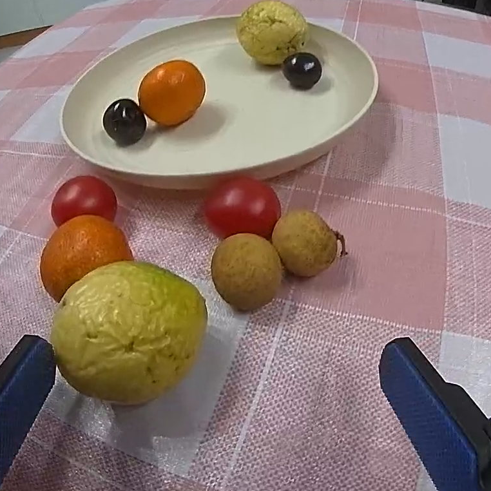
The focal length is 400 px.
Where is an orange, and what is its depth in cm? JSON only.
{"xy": [82, 255], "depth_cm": 15.3}
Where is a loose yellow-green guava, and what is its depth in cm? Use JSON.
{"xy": [127, 332], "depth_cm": 11.6}
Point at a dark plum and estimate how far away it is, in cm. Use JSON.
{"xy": [125, 122], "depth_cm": 23.6}
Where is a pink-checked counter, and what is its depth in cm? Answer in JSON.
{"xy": [489, 187], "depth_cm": 18.7}
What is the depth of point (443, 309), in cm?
14.9
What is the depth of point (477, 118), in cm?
22.7
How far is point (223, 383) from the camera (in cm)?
14.7
